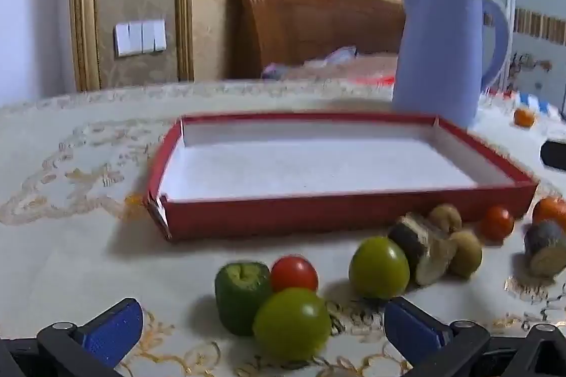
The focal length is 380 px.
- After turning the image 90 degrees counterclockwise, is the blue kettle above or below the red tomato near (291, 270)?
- above
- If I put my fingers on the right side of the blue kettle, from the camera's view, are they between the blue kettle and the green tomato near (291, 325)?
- no
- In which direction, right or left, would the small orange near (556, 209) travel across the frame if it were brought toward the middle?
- left
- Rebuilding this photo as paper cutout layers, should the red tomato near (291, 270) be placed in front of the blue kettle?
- yes
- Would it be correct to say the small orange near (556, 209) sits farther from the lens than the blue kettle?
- no
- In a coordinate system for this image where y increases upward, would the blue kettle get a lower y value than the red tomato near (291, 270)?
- no
